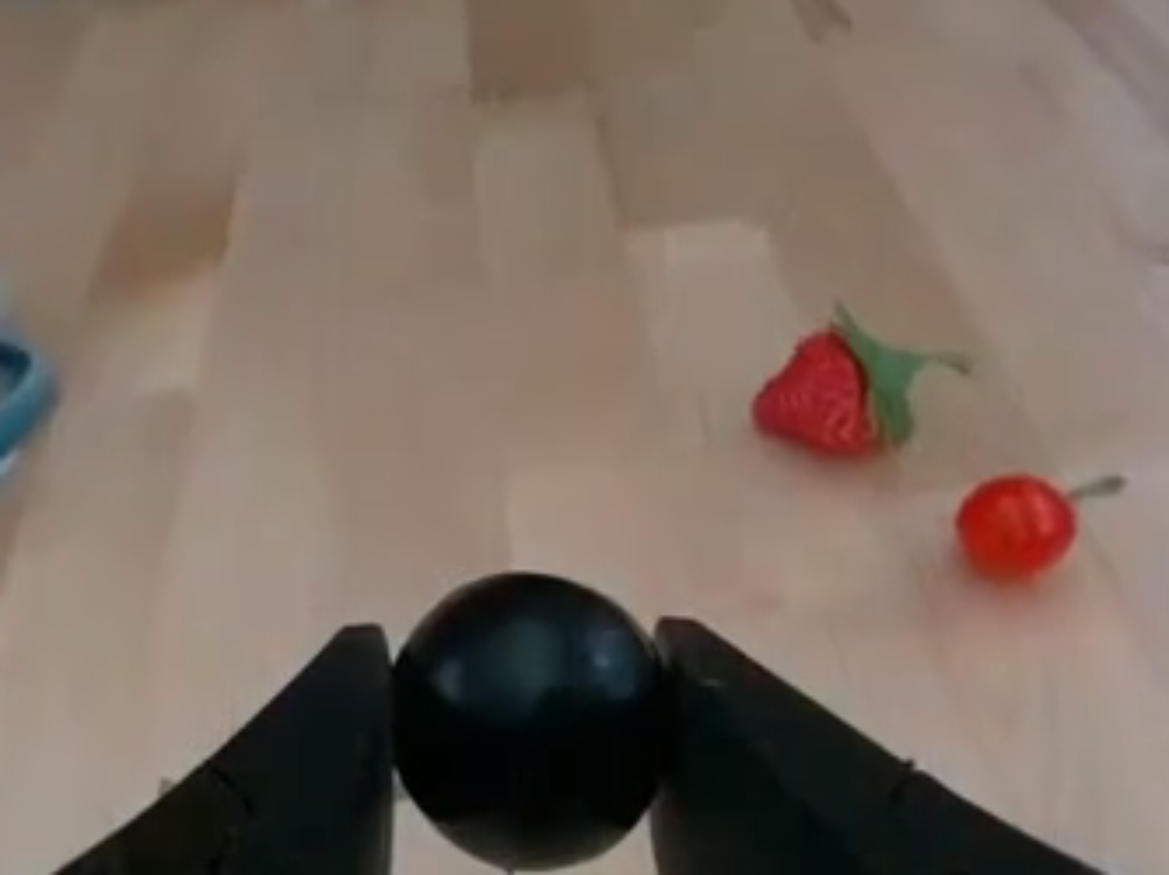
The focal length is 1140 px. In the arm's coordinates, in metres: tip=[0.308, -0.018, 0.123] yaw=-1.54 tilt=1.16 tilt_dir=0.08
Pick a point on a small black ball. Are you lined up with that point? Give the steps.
Small black ball: at (530, 715)
Going straight down, the gripper lands at: (525, 684)
Offset right in the picture ≈ 0.001 m
Offset up in the picture ≈ -0.014 m
Picture right, in the arm's axes = (cos(yaw), sin(yaw)) = (cos(-1.54), sin(-1.54)) = (0.031, -1.000)
Picture up, in the arm's axes = (-sin(yaw), cos(yaw)) = (1.000, 0.031)
Move = offset right × picture right + offset up × picture up = 0.001 × (0.031, -1.000) + (-0.014) × (1.000, 0.031) = (-0.014, -0.001) m
Goal = tip + move = (0.308, -0.018) + (-0.014, -0.001) = (0.294, -0.019) m
Distance to move = √((-0.014)² + (-0.001)²) = 0.014 m
Lined up (within 0.02 m)? 0.014 < 0.02, so yes
